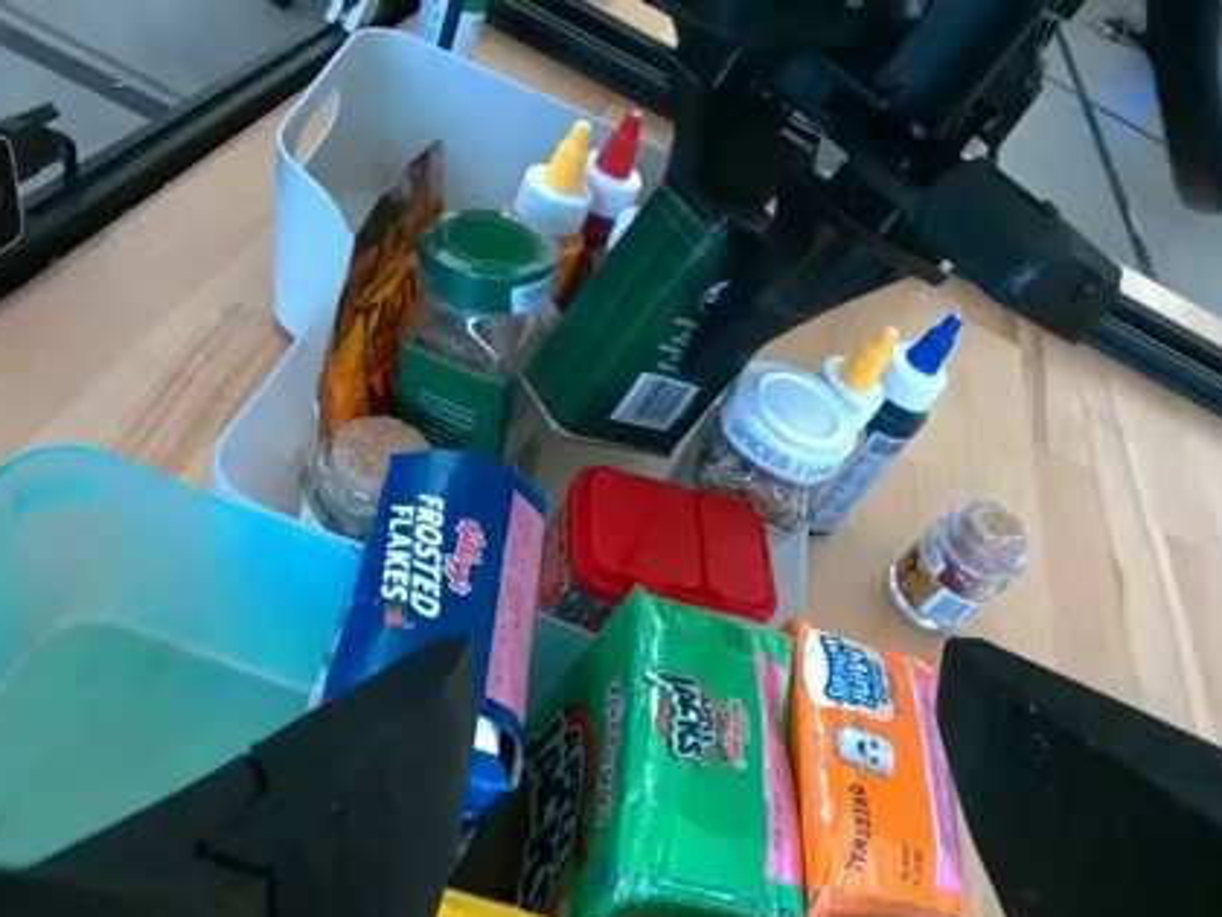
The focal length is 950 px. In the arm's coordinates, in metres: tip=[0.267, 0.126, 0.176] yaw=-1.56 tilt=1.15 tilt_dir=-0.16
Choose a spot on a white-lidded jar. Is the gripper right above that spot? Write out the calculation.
White-lidded jar: at (781, 435)
Where the gripper would land: (542, 902)
Offset right in the picture ≈ 0.074 m
Offset up in the picture ≈ 0.164 m
Picture right, in the arm's axes = (cos(yaw), sin(yaw)) = (cos(-1.56), sin(-1.56)) = (0.011, -1.000)
Picture up, in the arm's axes = (-sin(yaw), cos(yaw)) = (1.000, 0.011)
Move = offset right · picture right + offset up · picture up = 0.074 · (0.011, -1.000) + 0.164 · (1.000, 0.011) = (0.165, -0.072) m
Goal = tip + move = (0.267, 0.126) + (0.165, -0.072) = (0.432, 0.054) m
Length of the move = √(0.165² + (-0.072)²) = 0.180 m
Lined up (within 0.02 m)? 0.180 ≥ 0.02, so no
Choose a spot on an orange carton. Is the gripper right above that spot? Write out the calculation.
Orange carton: at (883, 863)
Where the gripper would land: (542, 902)
Offset right in the picture ≈ 0.069 m
Offset up in the picture ≈ 0.016 m
Picture right, in the arm's axes = (cos(yaw), sin(yaw)) = (cos(-1.56), sin(-1.56)) = (0.011, -1.000)
Picture up, in the arm's axes = (-sin(yaw), cos(yaw)) = (1.000, 0.011)
Move = offset right · picture right + offset up · picture up = 0.069 · (0.011, -1.000) + 0.016 · (1.000, 0.011) = (0.017, -0.069) m
Goal = tip + move = (0.267, 0.126) + (0.017, -0.069) = (0.284, 0.057) m
Length of the move = √(0.017² + (-0.069)²) = 0.071 m
Lined up (within 0.02 m)? 0.071 ≥ 0.02, so no
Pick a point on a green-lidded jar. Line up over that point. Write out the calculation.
Green-lidded jar: at (490, 257)
Where the gripper would land: (542, 902)
Offset right in the picture ≈ -0.027 m
Offset up in the picture ≈ 0.198 m
Picture right, in the arm's axes = (cos(yaw), sin(yaw)) = (cos(-1.56), sin(-1.56)) = (0.011, -1.000)
Picture up, in the arm's axes = (-sin(yaw), cos(yaw)) = (1.000, 0.011)
Move = offset right · picture right + offset up · picture up = -0.027 · (0.011, -1.000) + 0.198 · (1.000, 0.011) = (0.198, 0.029) m
Goal = tip + move = (0.267, 0.126) + (0.198, 0.029) = (0.465, 0.155) m
Length of the move = √(0.198² + 0.029²) = 0.200 m
Already lined up (within 0.02 m)? 0.200 ≥ 0.02, so no
